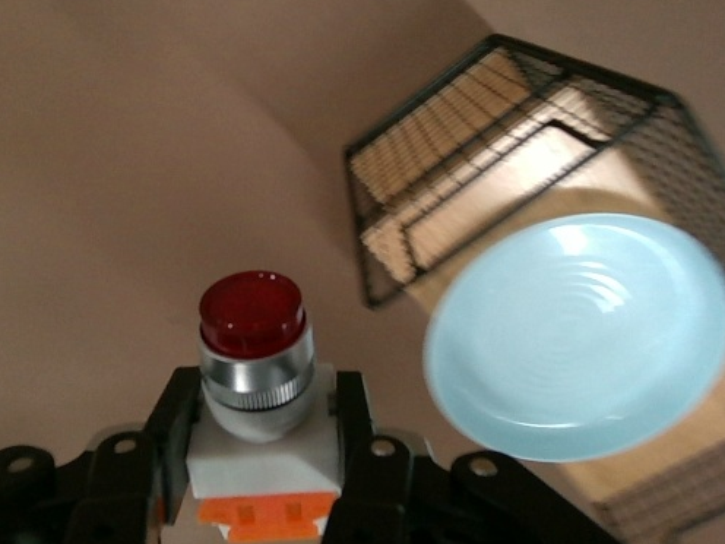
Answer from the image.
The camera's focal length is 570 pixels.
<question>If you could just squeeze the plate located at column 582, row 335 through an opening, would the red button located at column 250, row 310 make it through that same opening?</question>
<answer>Yes</answer>
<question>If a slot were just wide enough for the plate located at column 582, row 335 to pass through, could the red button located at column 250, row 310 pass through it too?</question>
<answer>Yes</answer>
